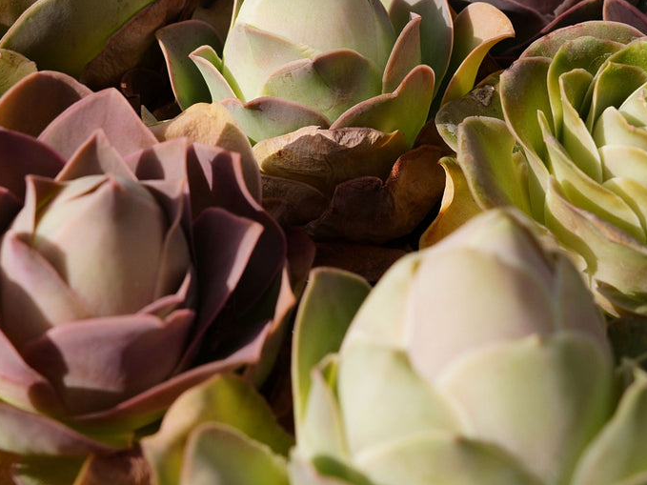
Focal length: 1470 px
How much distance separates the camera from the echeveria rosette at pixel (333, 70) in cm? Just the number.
33.1
